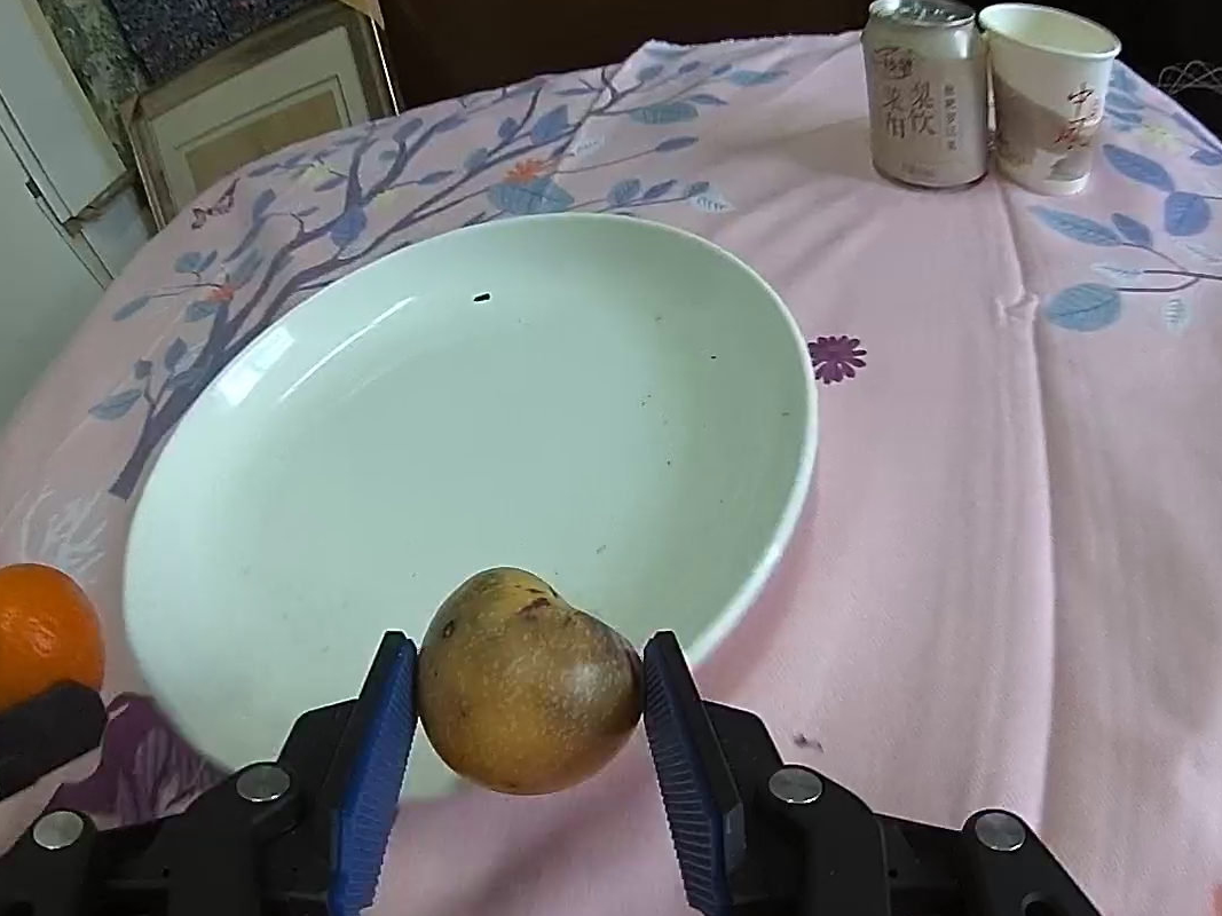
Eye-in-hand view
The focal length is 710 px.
If I put my fingers on the left side of the paper cup at [1046, 57], from the camera's view, are they between the paper cup at [1046, 57] and the small dull-yellow fruit at [530, 693]? Yes
Pushing the paper cup at [1046, 57] from its left side in the image, would it travel toward the edge or the middle of the photo? The edge
Turn the image upside down: which of the paper cup at [1046, 57] or the small dull-yellow fruit at [530, 693] would now appear higher? The small dull-yellow fruit
In the OpenGL convention, where the camera looks down the negative z axis, which object has a z value nearer to zero, the small dull-yellow fruit at [530, 693] or the paper cup at [1046, 57]? The small dull-yellow fruit
